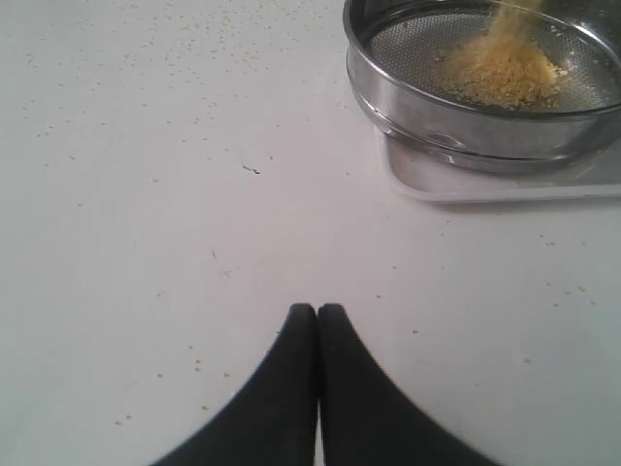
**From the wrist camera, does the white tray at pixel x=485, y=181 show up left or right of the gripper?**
right

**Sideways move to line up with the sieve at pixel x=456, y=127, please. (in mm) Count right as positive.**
82

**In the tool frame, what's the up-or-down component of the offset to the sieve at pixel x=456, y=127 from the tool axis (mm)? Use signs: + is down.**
-21

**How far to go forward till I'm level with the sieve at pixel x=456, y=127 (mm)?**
171

